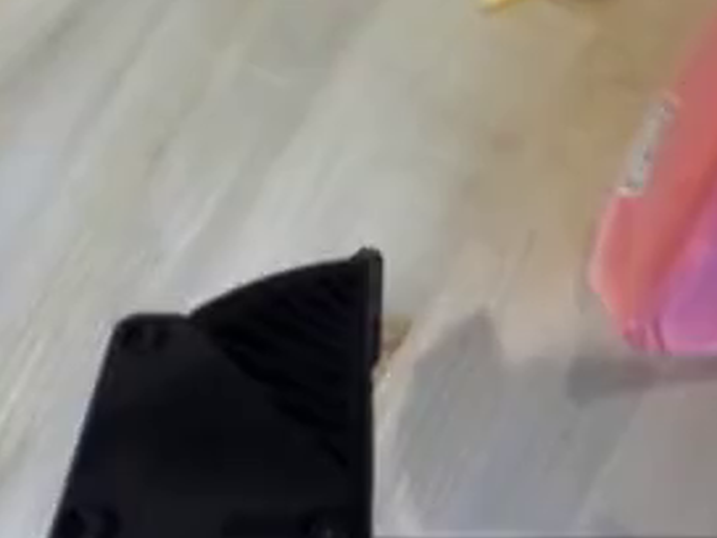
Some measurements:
> How far does point (238, 117) lie from the point of view of this shot? I need it in inches.
approximately 16.9in
> Report the depth value at point (275, 30). I need it in inches.
approximately 17.0in
> Camera-to-point (336, 64) range? I need it in inches.
approximately 16.6in
> Under 6.5in from the camera, point (691, 80)? True or false?
false
> Camera distance of point (241, 138)? I need it in inches.
approximately 16.8in
> Which is the far one, point (678, 249) or point (288, 133)?
point (288, 133)
> how far point (238, 117) from point (691, 80)
I need it in inches.
approximately 8.1in
